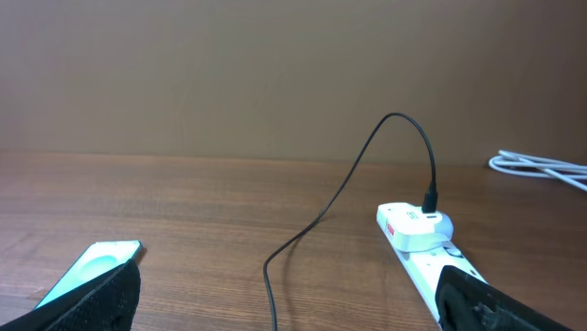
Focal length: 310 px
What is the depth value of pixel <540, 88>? It's about 52.6 cm away.
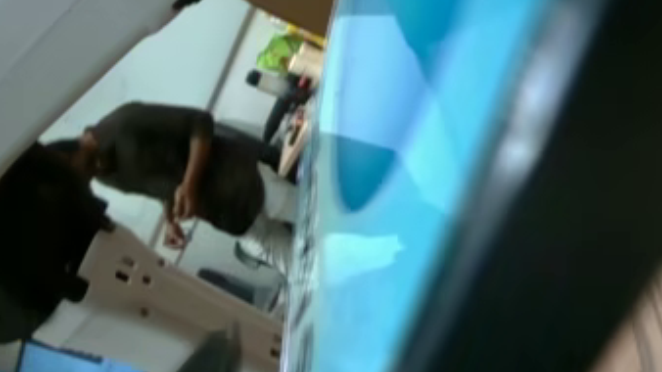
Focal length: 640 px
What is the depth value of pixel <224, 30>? It's about 234.8 cm away.
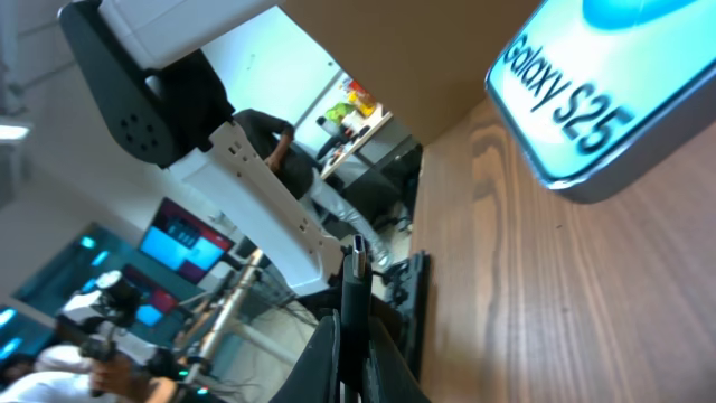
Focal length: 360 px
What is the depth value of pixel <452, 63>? It's about 74.3 cm away.
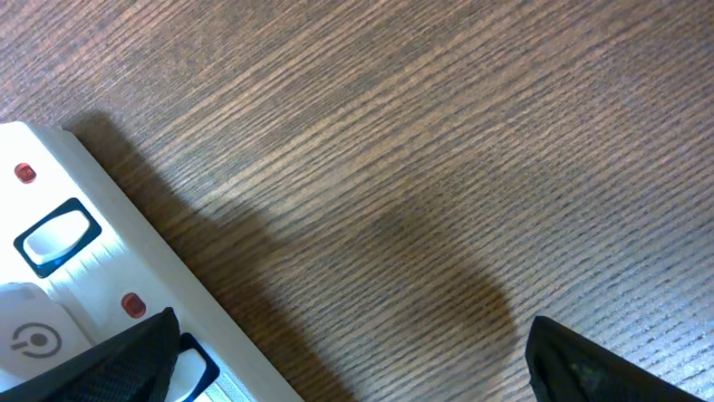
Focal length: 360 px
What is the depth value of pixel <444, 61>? It's about 10.9 cm away.
